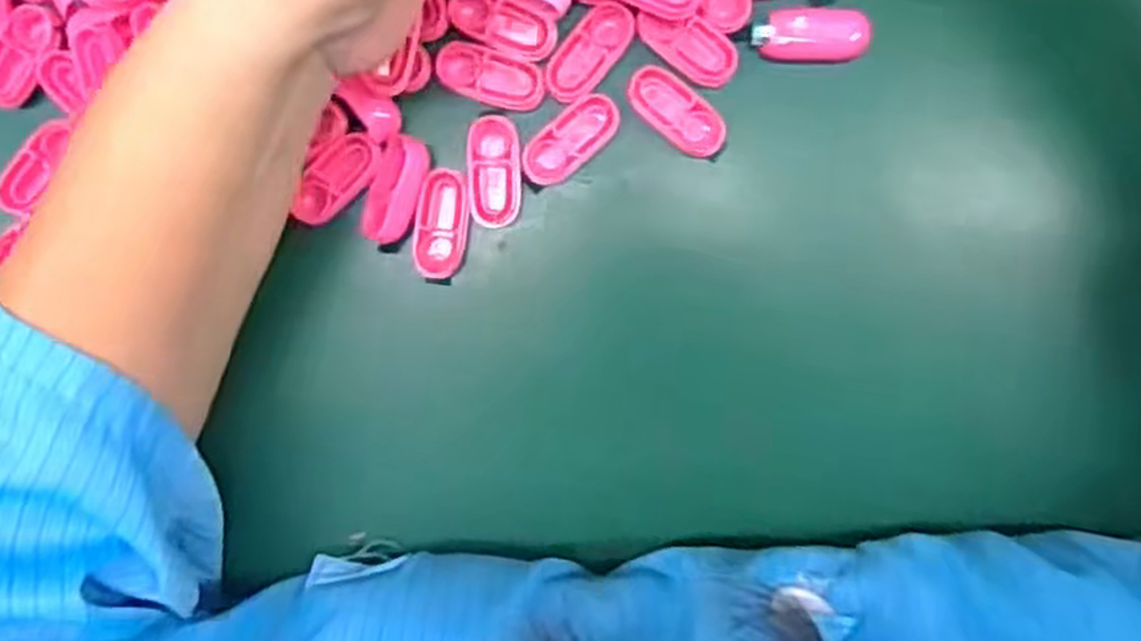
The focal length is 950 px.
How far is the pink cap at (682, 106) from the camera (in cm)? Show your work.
Edge pixels: (633, 74), (721, 150)
True span ≈ 3.6 cm
Span in pixels = √((721 − 633)² + (150 − 74)²) = 116 px
Depth = focal length × true span ÷ span in pixels = 950 × 3.6 ÷ 116 = 29.5 cm
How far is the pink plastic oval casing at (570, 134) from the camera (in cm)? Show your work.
Edge pixels: (527, 179), (613, 101)
True span ≈ 3.6 cm
Span in pixels = √((613 − 527)² + (179 − 101)²) = 116 px
Depth = focal length × true span ÷ span in pixels = 950 × 3.6 ÷ 116 = 29.5 cm
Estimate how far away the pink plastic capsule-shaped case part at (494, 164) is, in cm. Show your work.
Edge pixels: (491, 114), (496, 228)
True span ≈ 3.6 cm
Span in pixels = √((496 − 491)² + (228 − 114)²) = 114 px
Depth = focal length × true span ÷ span in pixels = 950 × 3.6 ÷ 114 = 30.0 cm
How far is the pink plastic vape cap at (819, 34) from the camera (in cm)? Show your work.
Edge pixels: (751, 34), (872, 34)
True span ≈ 3.7 cm
Span in pixels = 872 − 751 = 121 px
Depth = focal length × true span ÷ span in pixels = 950 × 3.7 ÷ 121 = 29.0 cm
